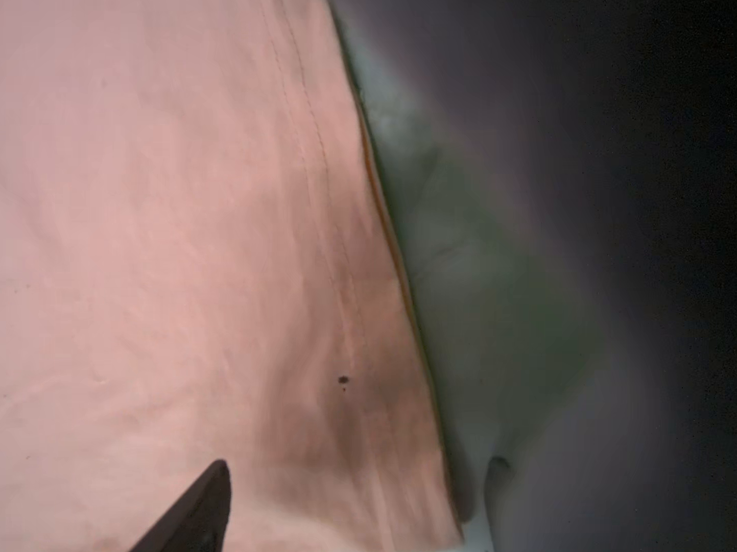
Depth reading at pixel column 574, row 255? Round it.

roughly 9 cm

What is the distance between the camera and pixel column 329, row 219? Round it.

roughly 11 cm

Between pixel column 436, row 529 and pixel column 508, row 76, how far is it? Round it.

roughly 12 cm

From where this photo was taken, how far away is pixel column 508, row 76? Round it.

roughly 10 cm

